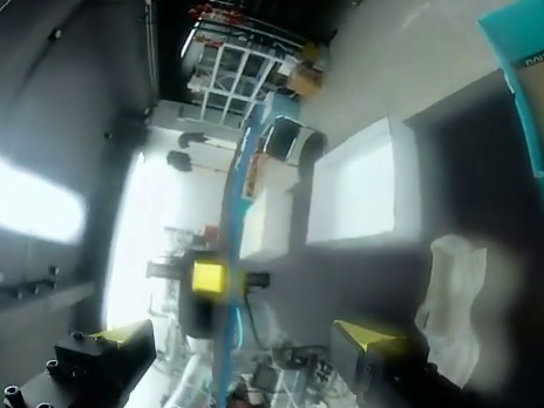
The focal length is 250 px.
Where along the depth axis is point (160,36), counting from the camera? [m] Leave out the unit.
3.14
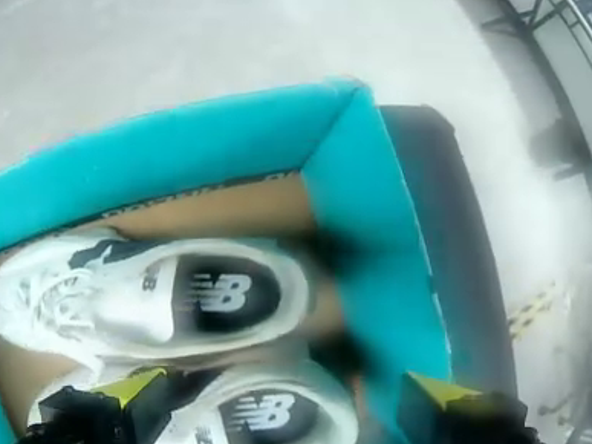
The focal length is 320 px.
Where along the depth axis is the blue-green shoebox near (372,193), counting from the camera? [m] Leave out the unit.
0.20
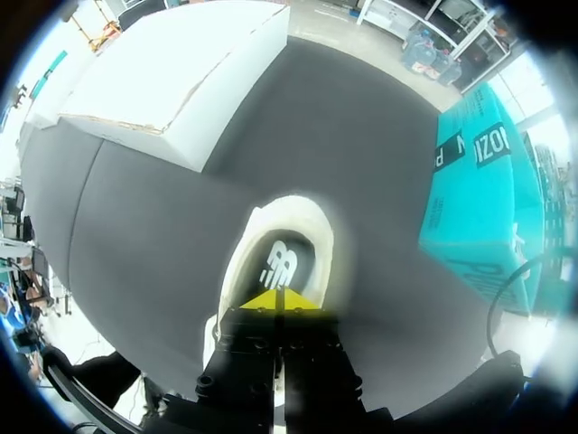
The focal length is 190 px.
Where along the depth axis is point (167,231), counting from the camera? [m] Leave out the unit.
0.21
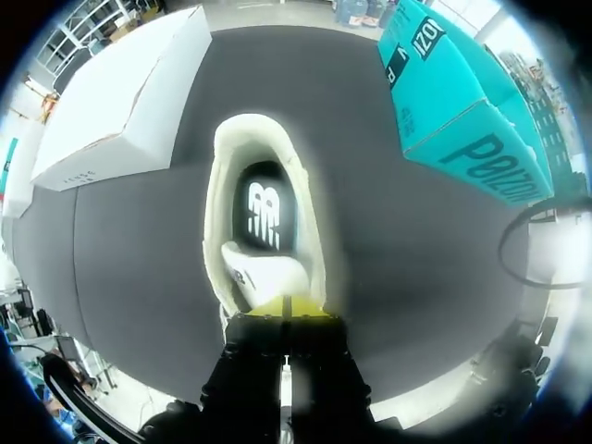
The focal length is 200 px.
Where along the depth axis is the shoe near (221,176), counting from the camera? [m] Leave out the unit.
0.13
